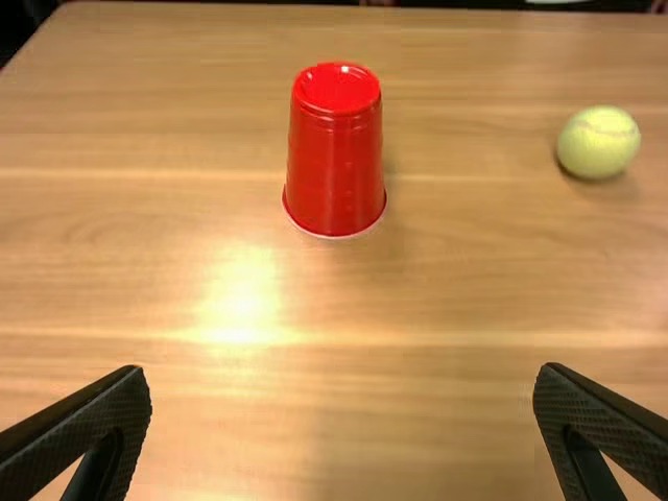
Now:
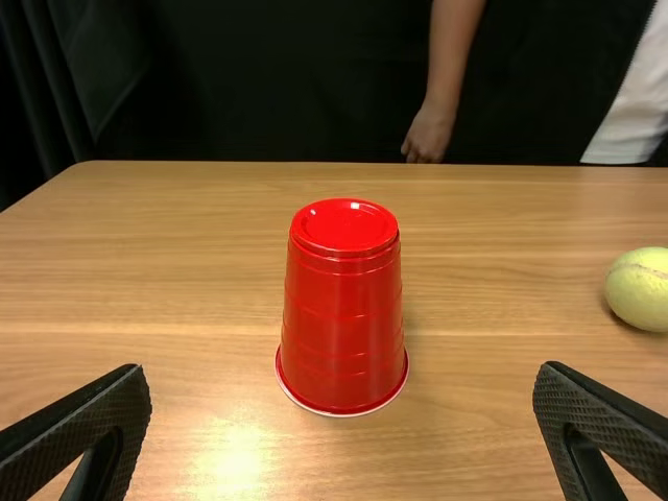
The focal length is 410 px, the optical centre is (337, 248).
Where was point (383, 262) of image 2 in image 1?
[368, 120]
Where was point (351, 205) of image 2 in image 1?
[341, 68]
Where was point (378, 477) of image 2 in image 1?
[359, 277]
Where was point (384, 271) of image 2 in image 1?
[368, 128]
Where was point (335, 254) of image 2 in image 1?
[329, 114]
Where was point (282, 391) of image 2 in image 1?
[288, 221]
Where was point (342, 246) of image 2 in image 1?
[335, 107]
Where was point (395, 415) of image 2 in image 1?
[374, 238]
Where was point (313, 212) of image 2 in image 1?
[310, 76]
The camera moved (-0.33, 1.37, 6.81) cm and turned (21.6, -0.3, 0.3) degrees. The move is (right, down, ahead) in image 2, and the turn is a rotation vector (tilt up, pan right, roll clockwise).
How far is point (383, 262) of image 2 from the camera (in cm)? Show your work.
Same point in image 1: (368, 120)
Lens distortion: small
With the camera's turn undone = (368, 120) rotated by (-21.6, 0.3, -0.3) degrees = (369, 278)
Disparity in y = 278 - 262 = 16 px
Pixels from centre = 278 - 248 = 30 px
Depth = (focal length * move down - pixels from centre * move ahead) / disparity = (410 * 1.37 - 30 * 6.81) / 16 = (561.7 - 204.3) / 16 = 357.4 / 16 = 22.3 cm
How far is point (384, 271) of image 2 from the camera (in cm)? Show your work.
Same point in image 1: (368, 128)
Lens distortion: small
With the camera's turn undone = (368, 128) rotated by (-21.6, 0.3, -0.3) degrees = (369, 286)
Disparity in x = 369 - 384 = -15 px
Pixels from centre = 369 - 337 = 32 px
Depth = (focal length * move right - pixels from centre * move ahead) / disparity = (410 * (-0.33) - 32 * 6.81) / (-15) = (-135.3 - 217.92) / (-15) = -353.22 / (-15) = 23.5 cm
